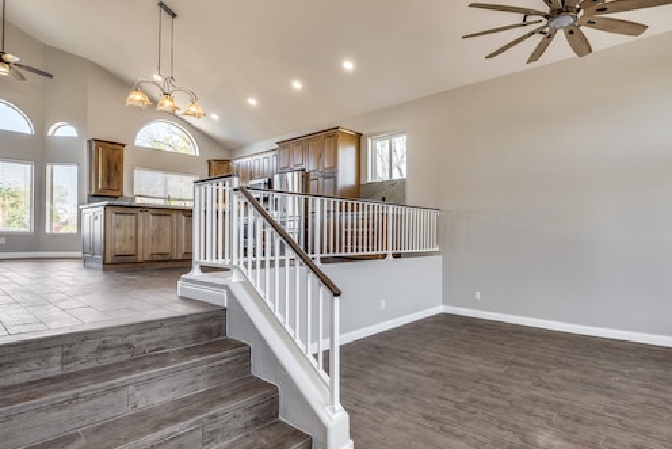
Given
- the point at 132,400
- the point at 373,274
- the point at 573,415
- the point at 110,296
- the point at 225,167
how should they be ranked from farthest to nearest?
the point at 225,167 → the point at 373,274 → the point at 110,296 → the point at 573,415 → the point at 132,400

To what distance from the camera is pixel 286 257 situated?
7.83 ft

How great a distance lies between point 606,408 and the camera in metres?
2.43

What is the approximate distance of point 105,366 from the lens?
2.14 m

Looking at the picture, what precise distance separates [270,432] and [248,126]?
8.41 m

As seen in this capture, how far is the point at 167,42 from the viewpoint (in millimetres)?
7472

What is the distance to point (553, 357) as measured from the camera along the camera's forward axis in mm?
3549

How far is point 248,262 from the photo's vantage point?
8.95ft

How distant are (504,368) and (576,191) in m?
2.71

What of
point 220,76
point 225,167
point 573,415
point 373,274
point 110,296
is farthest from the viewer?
point 225,167

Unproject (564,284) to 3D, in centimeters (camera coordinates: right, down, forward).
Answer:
(313, 82, 453)

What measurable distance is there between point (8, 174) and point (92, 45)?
3341mm

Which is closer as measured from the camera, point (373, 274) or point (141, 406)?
point (141, 406)

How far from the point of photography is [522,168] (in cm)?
502

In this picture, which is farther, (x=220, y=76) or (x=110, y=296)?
(x=220, y=76)

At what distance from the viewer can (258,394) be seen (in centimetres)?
218

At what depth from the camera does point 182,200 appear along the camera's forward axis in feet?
33.9

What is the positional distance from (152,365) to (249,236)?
105 cm

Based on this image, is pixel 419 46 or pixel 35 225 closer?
pixel 419 46

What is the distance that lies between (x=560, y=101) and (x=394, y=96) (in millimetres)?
2715

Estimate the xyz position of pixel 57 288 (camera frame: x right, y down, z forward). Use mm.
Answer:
(-2838, 679, 4012)

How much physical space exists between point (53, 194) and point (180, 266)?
178 inches

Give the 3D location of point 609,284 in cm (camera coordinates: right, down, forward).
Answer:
(349, 76, 417)
